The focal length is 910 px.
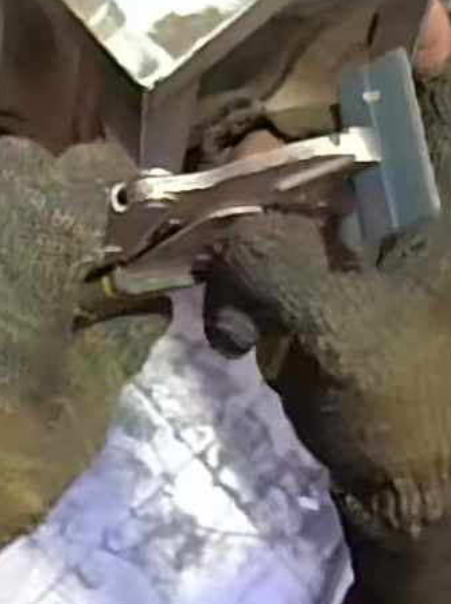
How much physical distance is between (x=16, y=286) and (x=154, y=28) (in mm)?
208

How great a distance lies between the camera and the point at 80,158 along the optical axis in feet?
0.860

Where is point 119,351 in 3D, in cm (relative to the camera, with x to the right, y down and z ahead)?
(-3.8, 1.7, 32.2)

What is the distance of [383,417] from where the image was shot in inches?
11.10

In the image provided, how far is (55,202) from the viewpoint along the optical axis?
0.824 ft

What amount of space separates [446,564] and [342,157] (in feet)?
0.473

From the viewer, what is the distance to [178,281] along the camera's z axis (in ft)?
1.005

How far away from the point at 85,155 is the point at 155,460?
0.680 meters

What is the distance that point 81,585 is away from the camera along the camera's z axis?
89.0 cm

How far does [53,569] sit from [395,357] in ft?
2.278

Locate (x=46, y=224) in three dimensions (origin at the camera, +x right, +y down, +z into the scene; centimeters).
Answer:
(-5.0, -2.2, 25.0)

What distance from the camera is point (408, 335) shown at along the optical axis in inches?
10.86

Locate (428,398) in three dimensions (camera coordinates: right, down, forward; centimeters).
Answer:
(5.9, 2.7, 28.1)

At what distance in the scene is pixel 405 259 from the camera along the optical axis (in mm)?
293

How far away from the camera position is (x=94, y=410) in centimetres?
31.1

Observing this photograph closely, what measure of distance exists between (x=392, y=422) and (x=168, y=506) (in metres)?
0.659

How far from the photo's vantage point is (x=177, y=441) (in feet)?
3.006
